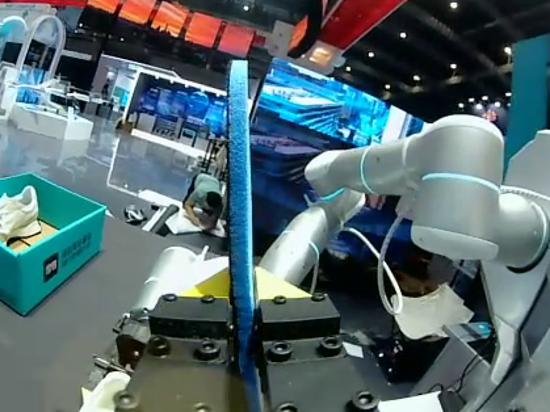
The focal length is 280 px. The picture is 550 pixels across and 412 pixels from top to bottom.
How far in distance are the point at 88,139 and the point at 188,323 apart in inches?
231.01

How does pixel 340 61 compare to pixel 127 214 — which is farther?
pixel 340 61

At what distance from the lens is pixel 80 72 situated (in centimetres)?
499.4

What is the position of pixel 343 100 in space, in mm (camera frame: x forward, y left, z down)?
(2150, -581, -864)

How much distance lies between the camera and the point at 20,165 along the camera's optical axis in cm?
233.2

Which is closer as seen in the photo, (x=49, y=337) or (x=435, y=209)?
(x=435, y=209)

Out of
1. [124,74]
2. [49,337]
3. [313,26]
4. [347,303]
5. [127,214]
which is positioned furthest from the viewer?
[124,74]

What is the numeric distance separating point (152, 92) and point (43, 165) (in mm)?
4028

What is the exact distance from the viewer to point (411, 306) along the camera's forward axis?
68.46 inches

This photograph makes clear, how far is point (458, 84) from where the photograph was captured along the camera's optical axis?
538.9cm

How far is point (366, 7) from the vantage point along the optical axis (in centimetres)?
398.2

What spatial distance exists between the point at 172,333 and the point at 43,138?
549.3cm

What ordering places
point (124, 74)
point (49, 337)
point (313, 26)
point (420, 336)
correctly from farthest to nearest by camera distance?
point (124, 74), point (313, 26), point (420, 336), point (49, 337)

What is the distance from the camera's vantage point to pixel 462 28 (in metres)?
3.716

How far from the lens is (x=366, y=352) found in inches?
69.89

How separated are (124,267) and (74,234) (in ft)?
0.683

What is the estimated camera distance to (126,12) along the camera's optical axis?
5.002m

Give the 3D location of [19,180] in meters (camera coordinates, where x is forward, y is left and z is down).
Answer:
(0.537, 0.722, -0.041)

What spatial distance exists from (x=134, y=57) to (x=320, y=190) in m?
7.022

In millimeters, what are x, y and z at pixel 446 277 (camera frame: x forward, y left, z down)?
(3709, -2718, 1218)

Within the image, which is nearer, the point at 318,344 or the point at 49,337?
the point at 318,344

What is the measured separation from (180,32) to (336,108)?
5762 mm

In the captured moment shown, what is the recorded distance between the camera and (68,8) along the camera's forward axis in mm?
4298
